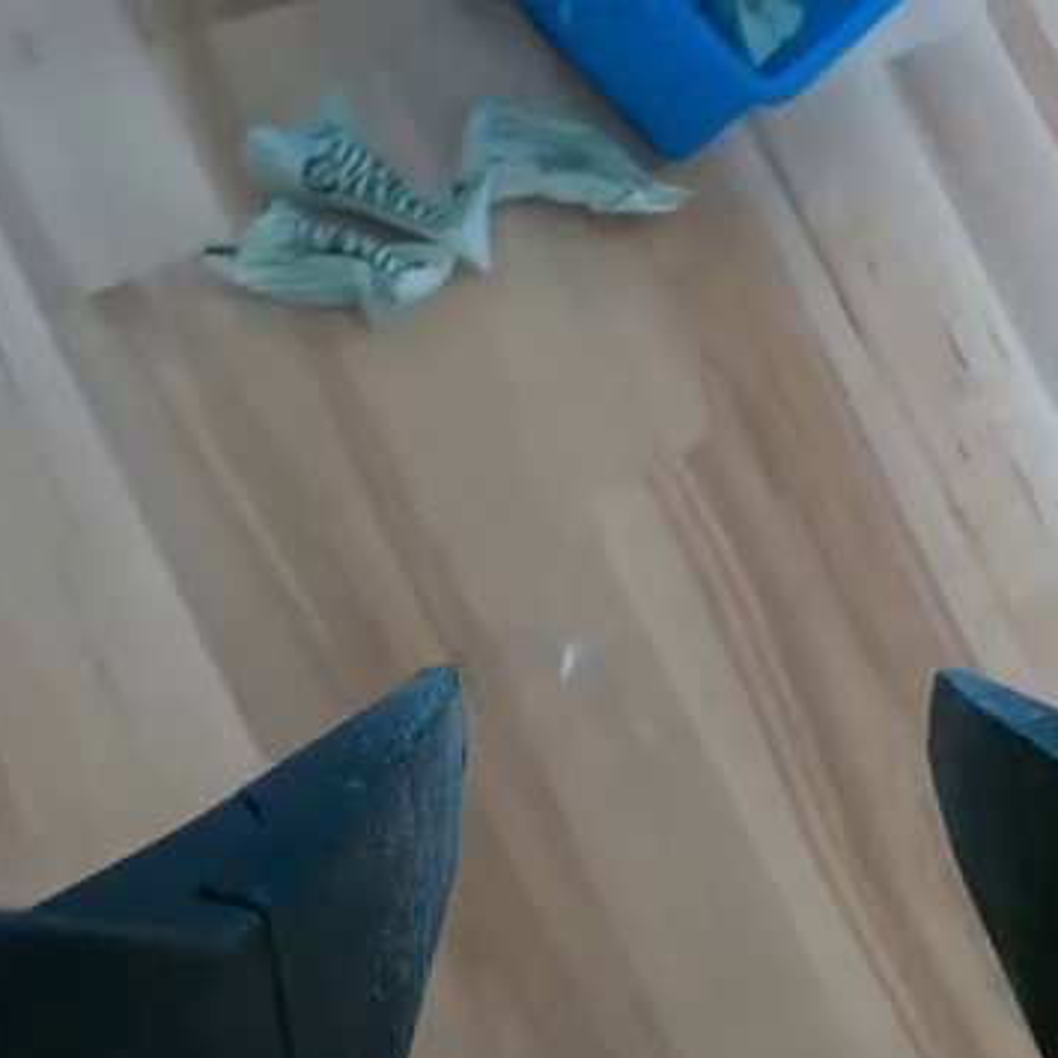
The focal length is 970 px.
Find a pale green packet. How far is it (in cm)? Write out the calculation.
Position in the image: (549, 159)
Endpoints: (462, 144), (686, 194)
Apparent span = sqrt((686 - 462)**2 + (194 - 144)**2) = 230 px
True span ~ 5.6 cm
Distance from the camera = focal length * true span / apparent span = 970 * 5.6 / 230 = 23.6 cm
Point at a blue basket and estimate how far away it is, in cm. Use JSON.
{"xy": [648, 46], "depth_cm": 22.0}
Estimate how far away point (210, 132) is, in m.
0.218
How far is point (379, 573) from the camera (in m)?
0.215
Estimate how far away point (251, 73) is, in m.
0.222
